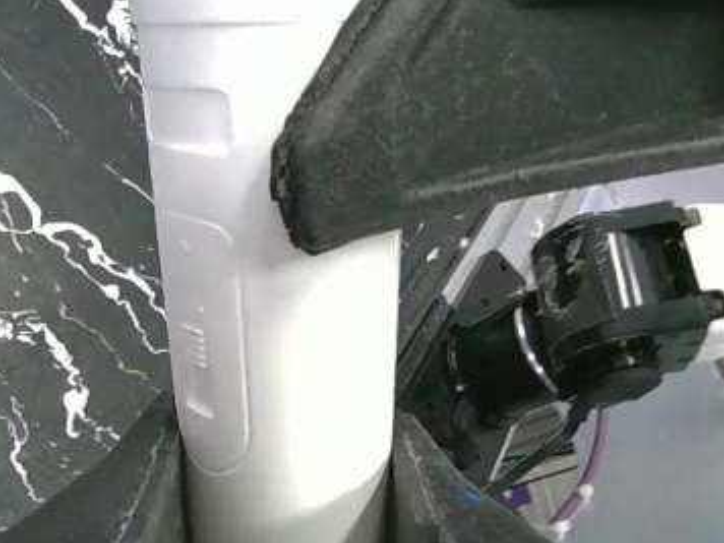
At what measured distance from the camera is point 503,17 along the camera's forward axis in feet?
0.307

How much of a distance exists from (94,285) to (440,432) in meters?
0.206

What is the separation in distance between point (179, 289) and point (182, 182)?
0.016 meters

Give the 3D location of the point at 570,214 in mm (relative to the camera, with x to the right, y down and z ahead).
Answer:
(161, -43, 636)

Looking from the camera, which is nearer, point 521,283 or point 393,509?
point 393,509

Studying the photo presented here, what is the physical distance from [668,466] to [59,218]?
0.457 m

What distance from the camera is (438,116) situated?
9.3 centimetres

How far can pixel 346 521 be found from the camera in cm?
11.5

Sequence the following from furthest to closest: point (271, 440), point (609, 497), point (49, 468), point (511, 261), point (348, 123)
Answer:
point (511, 261), point (609, 497), point (49, 468), point (271, 440), point (348, 123)

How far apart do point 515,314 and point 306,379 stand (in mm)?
343

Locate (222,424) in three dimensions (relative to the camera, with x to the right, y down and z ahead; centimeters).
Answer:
(-1.9, 2.1, 10.9)

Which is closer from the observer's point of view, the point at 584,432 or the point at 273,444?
the point at 273,444

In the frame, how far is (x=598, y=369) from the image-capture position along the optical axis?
1.265 ft

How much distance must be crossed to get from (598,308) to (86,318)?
23.3 centimetres

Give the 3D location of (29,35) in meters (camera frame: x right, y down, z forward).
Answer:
(-0.164, -0.116, 0.389)

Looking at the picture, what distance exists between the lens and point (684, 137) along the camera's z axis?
0.349 ft

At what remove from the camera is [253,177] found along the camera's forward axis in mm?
92

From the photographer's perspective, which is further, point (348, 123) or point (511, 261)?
point (511, 261)

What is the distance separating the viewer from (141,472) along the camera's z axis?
0.103 m

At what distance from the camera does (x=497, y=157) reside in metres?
0.098

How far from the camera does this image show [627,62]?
0.342ft

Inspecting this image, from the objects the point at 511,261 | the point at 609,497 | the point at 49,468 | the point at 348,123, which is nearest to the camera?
the point at 348,123

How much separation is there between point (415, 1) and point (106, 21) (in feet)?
1.254
